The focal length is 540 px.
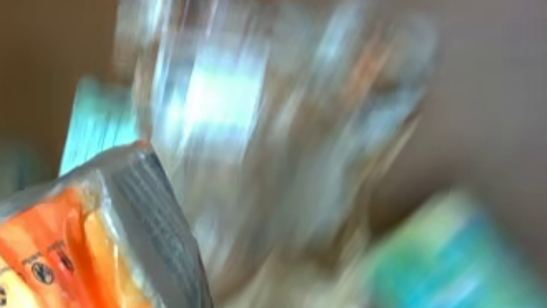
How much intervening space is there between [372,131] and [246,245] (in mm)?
84

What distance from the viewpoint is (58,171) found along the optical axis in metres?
0.32

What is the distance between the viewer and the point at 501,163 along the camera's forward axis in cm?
26.9

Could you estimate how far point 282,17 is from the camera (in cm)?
29.0

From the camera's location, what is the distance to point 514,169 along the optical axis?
0.27m

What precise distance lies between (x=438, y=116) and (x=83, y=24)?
205 millimetres

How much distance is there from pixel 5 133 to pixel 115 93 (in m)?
0.09

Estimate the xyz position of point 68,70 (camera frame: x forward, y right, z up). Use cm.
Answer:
(31.9, -12.5, 5.2)

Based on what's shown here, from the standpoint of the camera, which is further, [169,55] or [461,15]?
[461,15]

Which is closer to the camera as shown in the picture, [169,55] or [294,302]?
[169,55]

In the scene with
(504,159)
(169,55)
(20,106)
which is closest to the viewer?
(169,55)

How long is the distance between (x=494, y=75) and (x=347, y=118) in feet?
0.22

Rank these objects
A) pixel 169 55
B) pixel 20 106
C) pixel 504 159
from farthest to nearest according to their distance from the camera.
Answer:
pixel 20 106
pixel 504 159
pixel 169 55

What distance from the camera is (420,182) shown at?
27.6 centimetres

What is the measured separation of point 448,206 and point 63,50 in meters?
0.23

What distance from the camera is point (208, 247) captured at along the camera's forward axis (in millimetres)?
263

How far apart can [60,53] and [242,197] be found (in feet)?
0.51

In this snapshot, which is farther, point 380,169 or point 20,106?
point 20,106

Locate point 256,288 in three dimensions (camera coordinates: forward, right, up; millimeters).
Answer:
(264, -9, -67)

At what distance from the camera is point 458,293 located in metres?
0.25

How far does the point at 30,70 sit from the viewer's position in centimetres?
32.5

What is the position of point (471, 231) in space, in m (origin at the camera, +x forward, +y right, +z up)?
(0.258, 0.087, -0.035)

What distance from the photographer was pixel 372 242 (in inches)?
10.97
